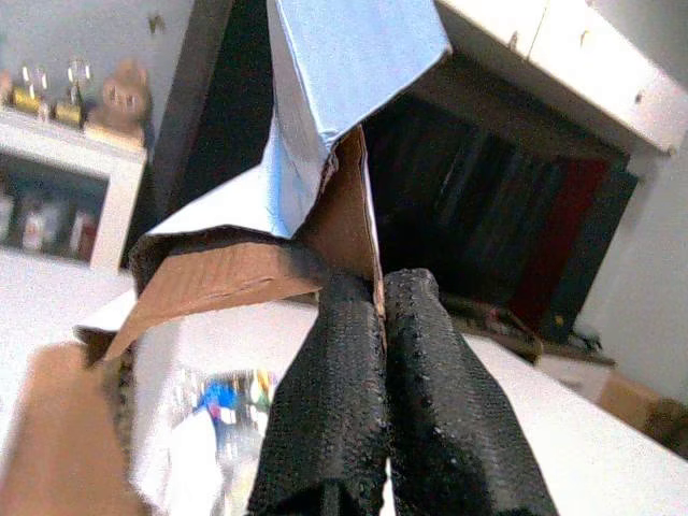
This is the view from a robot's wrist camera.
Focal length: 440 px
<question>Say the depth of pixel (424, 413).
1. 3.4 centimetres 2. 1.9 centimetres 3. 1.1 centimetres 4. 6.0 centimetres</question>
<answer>4</answer>
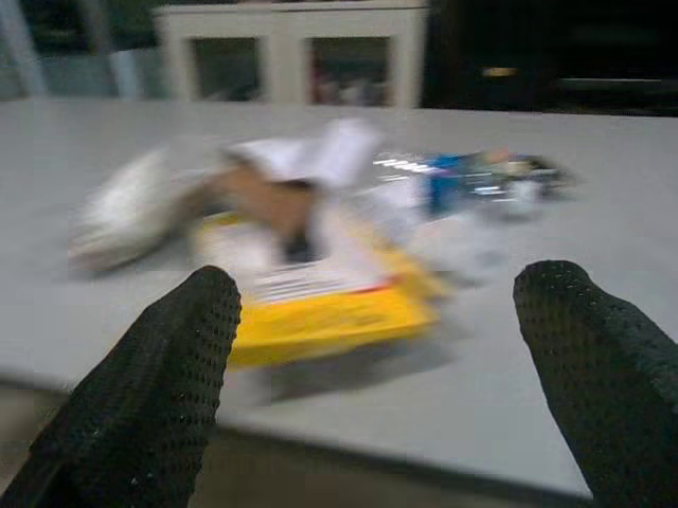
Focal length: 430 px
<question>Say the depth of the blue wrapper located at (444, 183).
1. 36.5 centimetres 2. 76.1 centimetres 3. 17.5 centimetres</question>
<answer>1</answer>
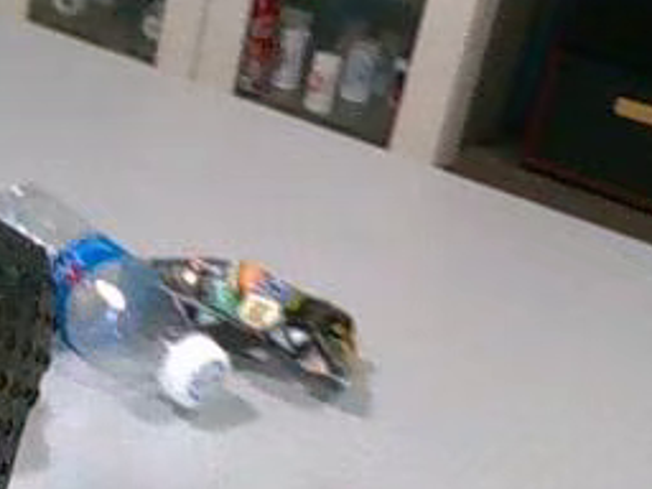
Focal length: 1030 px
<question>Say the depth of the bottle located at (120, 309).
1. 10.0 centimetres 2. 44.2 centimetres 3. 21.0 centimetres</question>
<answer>2</answer>
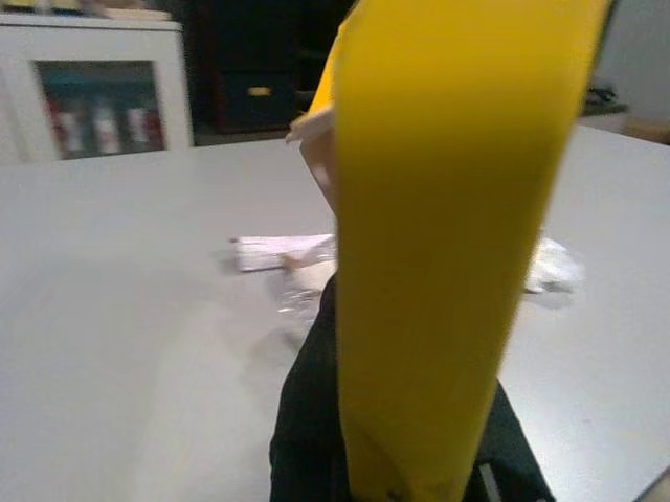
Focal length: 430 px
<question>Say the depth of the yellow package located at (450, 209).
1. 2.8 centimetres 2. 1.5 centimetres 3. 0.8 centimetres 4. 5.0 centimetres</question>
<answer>4</answer>
